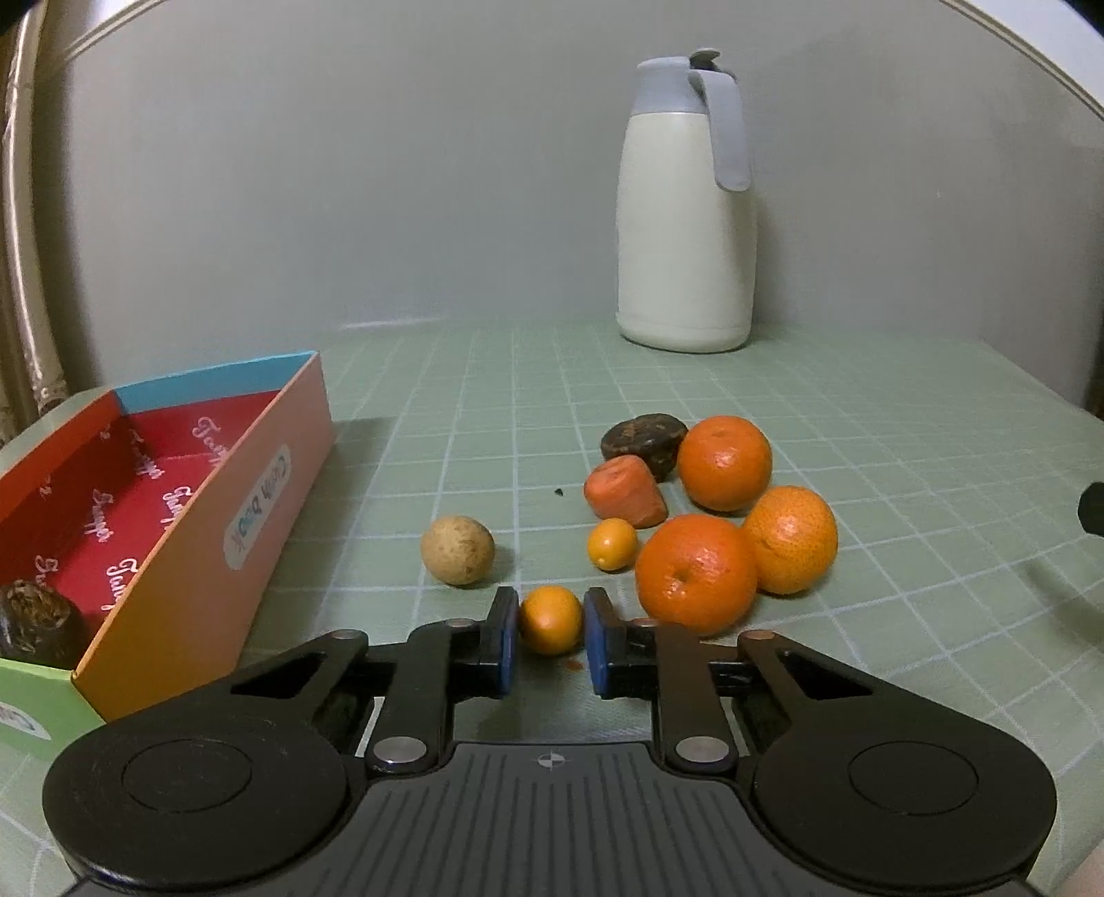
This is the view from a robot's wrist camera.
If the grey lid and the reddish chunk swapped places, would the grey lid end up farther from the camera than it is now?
no
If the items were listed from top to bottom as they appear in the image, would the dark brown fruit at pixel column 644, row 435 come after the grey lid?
yes
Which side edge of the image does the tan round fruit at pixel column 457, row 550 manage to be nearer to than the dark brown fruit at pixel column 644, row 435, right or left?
left
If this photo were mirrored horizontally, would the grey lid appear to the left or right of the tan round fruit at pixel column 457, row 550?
left
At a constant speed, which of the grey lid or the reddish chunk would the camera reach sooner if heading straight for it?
the reddish chunk
